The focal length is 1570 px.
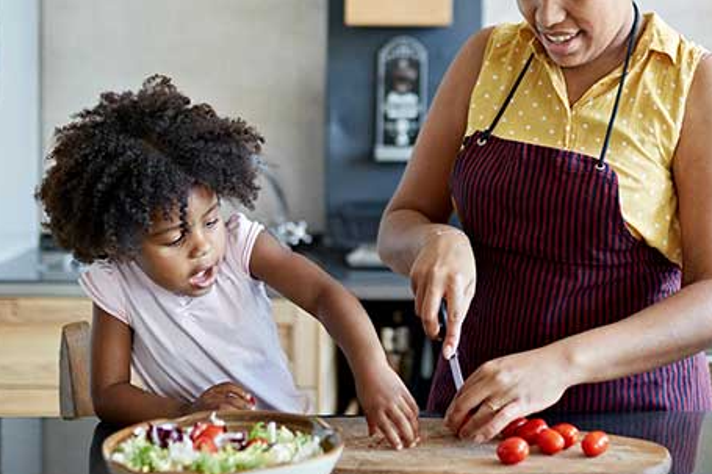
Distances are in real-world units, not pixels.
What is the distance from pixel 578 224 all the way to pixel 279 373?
1.79ft

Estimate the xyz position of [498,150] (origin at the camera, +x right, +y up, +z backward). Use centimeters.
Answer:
(21, 13, -232)

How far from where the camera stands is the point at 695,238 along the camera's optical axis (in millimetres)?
2171

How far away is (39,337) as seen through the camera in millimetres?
4113

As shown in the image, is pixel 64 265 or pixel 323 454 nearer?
pixel 323 454

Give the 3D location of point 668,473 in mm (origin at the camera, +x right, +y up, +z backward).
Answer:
(369, -279, -1847)

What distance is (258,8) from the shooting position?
4.75m

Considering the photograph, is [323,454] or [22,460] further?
[22,460]

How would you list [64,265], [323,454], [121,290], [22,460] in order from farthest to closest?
[64,265], [121,290], [22,460], [323,454]

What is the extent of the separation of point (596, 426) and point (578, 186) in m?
0.36

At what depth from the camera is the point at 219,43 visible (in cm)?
478

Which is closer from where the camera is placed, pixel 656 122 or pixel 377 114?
pixel 656 122

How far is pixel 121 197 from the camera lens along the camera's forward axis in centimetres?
219

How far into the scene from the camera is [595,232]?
7.34ft

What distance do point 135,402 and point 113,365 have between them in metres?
0.15

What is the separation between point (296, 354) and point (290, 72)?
41.9 inches

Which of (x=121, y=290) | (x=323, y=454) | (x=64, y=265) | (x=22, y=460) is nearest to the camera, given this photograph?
(x=323, y=454)

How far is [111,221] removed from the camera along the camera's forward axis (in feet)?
7.23

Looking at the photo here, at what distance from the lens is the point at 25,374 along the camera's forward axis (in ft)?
13.5

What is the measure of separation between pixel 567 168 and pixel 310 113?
102 inches

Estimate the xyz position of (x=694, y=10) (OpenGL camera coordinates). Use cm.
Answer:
(102, 69, -468)

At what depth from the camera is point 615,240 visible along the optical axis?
7.33 feet

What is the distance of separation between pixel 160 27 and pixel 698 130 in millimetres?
2855
